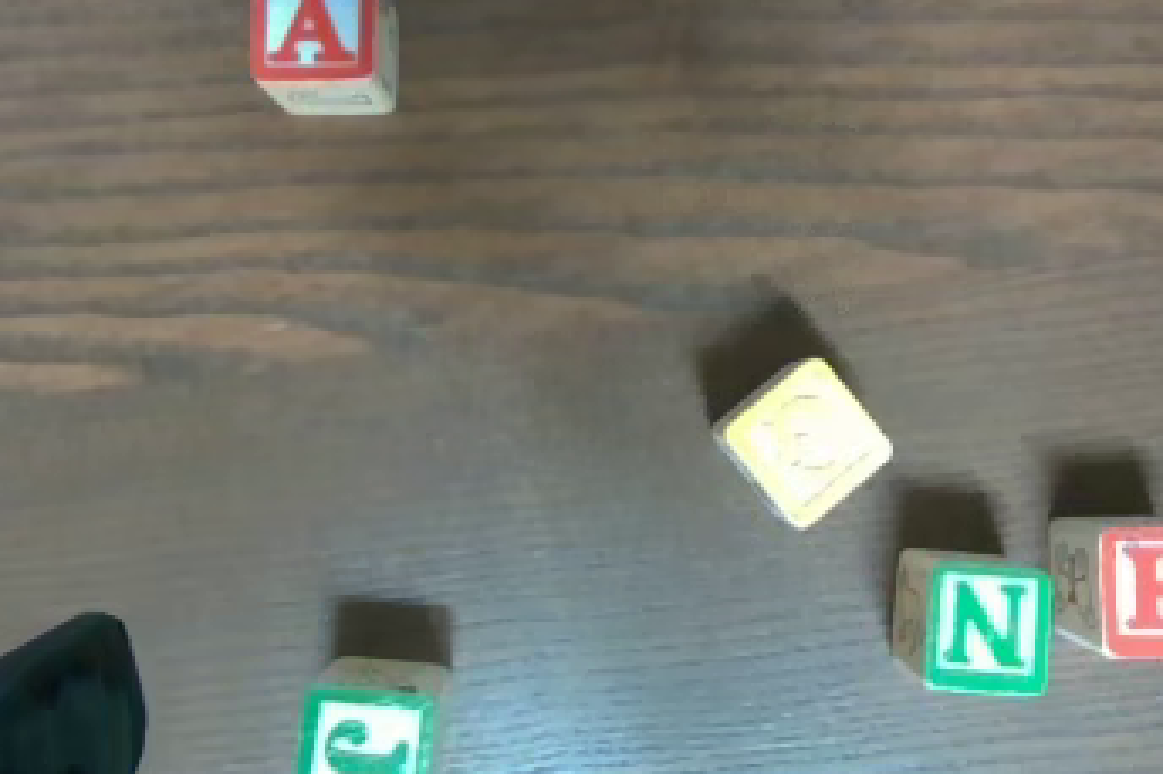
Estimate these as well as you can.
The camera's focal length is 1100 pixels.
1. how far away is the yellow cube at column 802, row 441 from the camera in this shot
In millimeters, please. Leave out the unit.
261
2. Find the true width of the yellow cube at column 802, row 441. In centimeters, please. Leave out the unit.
3.2
